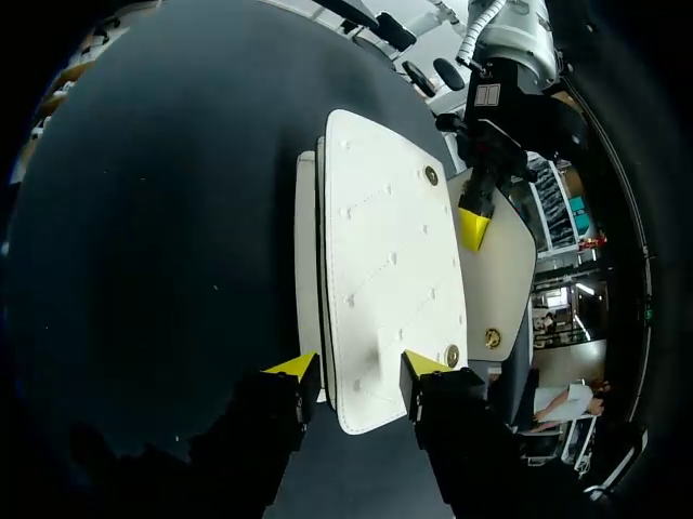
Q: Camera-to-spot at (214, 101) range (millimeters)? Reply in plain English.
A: 126 mm from the camera.
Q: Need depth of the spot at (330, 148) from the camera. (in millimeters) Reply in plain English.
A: Roughly 115 mm from the viewpoint.
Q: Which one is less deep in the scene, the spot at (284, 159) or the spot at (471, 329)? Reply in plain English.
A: The spot at (284, 159), I think.
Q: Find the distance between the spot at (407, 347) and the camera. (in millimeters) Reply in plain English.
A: The depth is 132 mm.
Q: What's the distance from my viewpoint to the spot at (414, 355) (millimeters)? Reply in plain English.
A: It's roughly 106 mm from the lens.
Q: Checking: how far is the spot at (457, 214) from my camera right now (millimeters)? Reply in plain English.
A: The spot at (457, 214) sits about 213 mm away.
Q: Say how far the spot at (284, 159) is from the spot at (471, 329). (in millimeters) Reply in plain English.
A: Looks like 231 mm.
